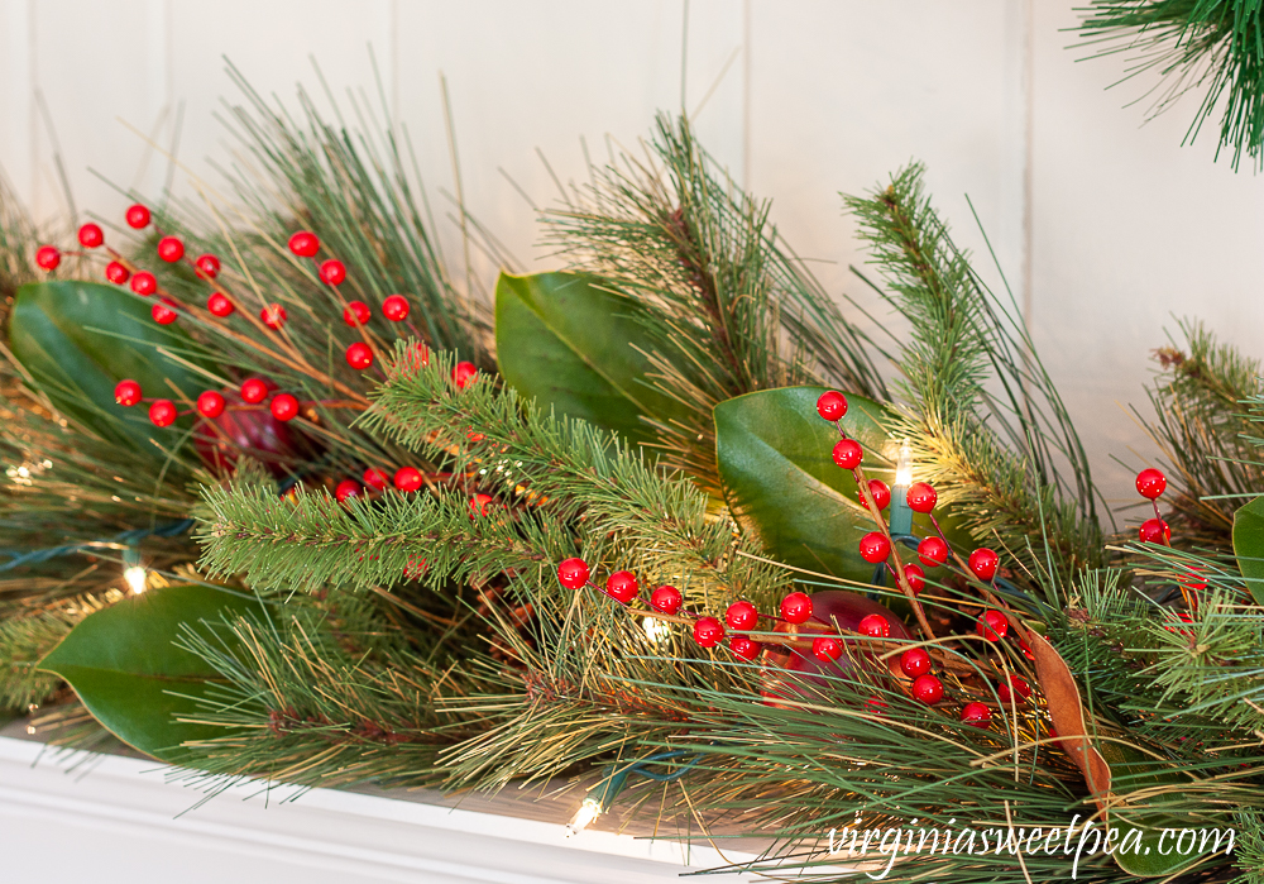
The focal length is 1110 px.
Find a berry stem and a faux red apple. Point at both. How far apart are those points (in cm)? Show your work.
Berry stem: pixel (893, 545), depth ≈ 45.6 cm
Faux red apple: pixel (815, 665), depth ≈ 45.2 cm
Gap in the image plane ≈ 5.8 cm
Depth gap = 45.6 − 45.2 = 0.4 cm
Distance = √(gap in the image plane² + depth gap²) = √(5.8² + 0.4²) = 5.8 cm
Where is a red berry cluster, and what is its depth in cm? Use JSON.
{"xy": [221, 296], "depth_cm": 58.0}
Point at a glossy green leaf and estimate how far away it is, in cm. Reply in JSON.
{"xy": [804, 476], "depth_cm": 50.7}
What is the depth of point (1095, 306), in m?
0.595
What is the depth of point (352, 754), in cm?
51.3
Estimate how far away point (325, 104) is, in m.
0.729
